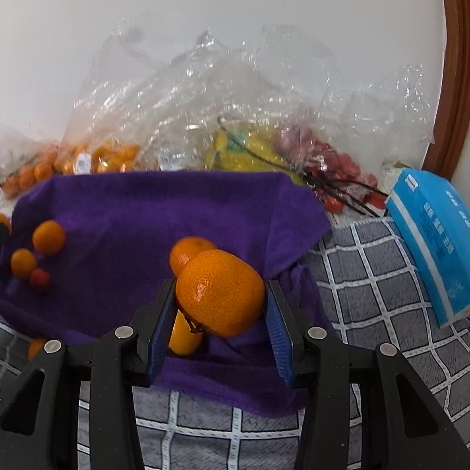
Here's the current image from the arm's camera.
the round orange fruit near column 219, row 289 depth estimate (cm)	10
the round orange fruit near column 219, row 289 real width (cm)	4
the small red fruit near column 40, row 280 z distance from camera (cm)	19
